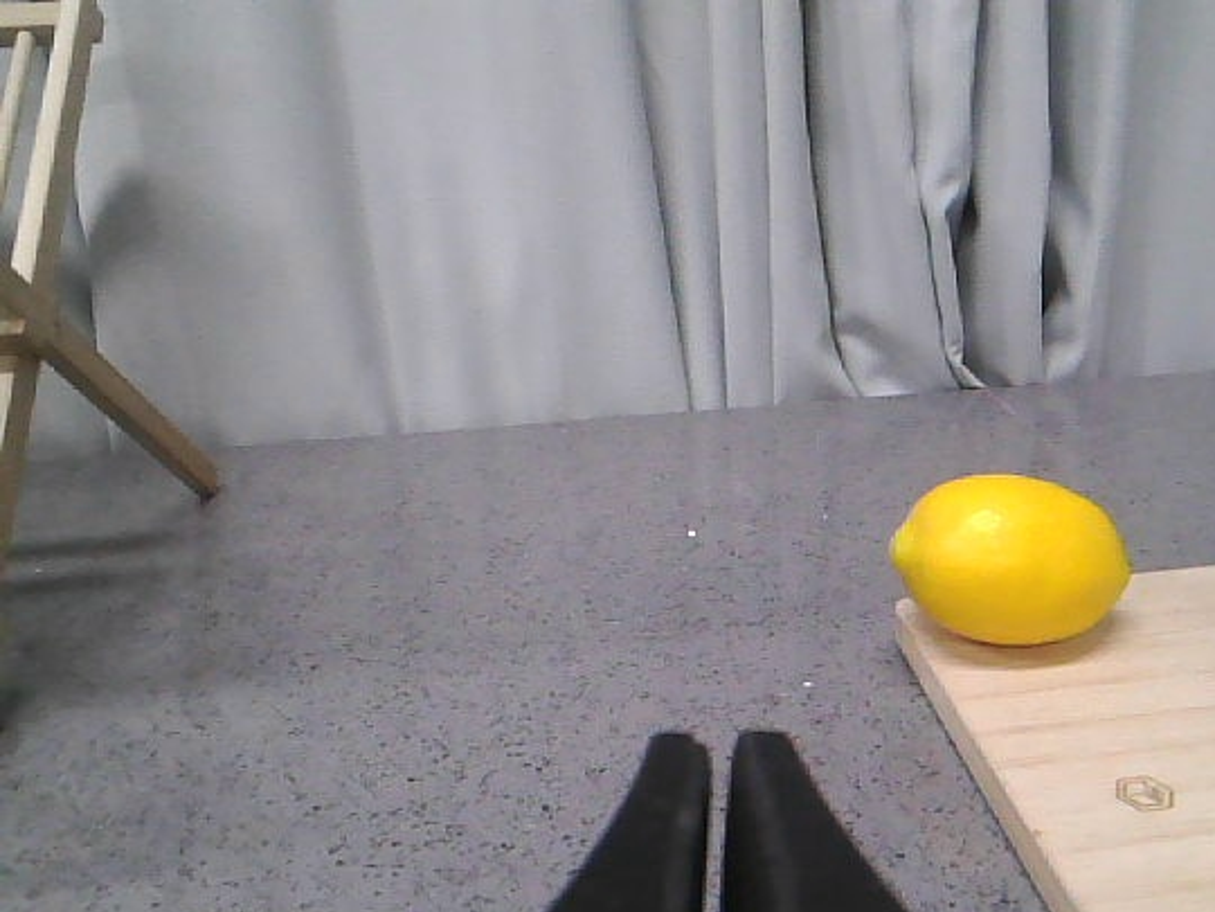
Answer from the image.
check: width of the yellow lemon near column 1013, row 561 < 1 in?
Nope
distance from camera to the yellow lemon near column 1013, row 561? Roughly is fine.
39 cm
